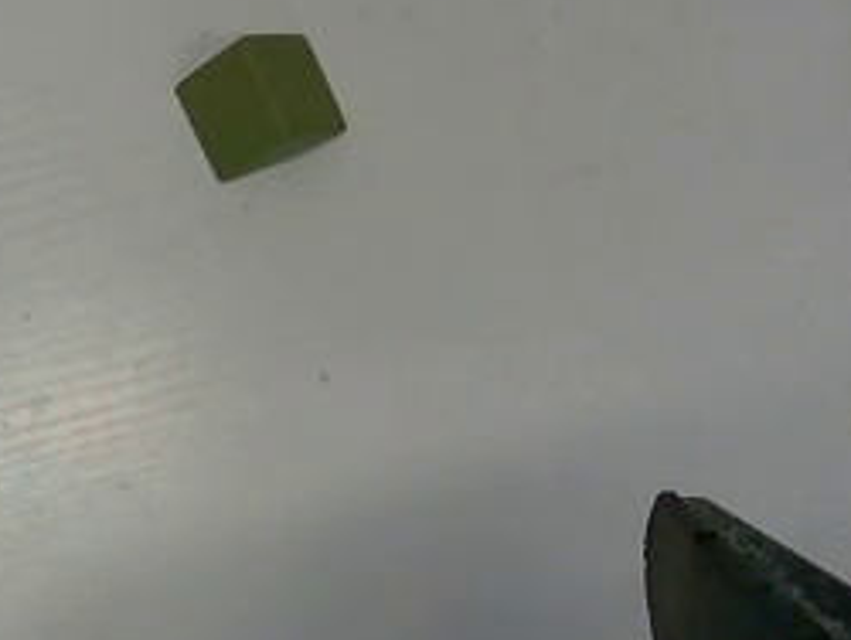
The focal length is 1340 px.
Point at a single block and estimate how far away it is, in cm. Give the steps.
Position in the image: (263, 107)
Edge pixels: (197, 131), (323, 71)
Size in the image = √((323 - 197)² + (131 - 71)²) = 140 px
Physical size ≈ 3.7 cm
Depth = focal length × physical size / size in the image = 1340 × 3.7 / 140 = 35.4 cm
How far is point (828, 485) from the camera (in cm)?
36.7
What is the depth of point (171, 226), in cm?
35.4
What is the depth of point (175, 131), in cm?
35.6
